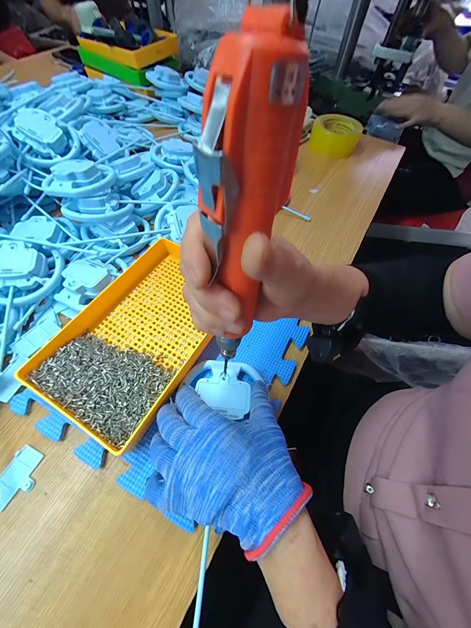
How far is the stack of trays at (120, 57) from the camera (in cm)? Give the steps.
Endpoints: (81, 61), (178, 54)
Actual span ≈ 27.0 cm
Span in pixels = √((178 - 81)² + (61 - 54)²) = 97 px
Focal length ≈ 250 px
Depth = focal length × actual span / span in pixels = 250 × 27.0 / 97 = 69.6 cm
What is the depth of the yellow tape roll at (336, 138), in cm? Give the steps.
Endpoints: (310, 135), (361, 135)
Actual span ≈ 13.0 cm
Span in pixels = 361 - 310 = 51 px
Depth = focal length × actual span / span in pixels = 250 × 13.0 / 51 = 63.7 cm
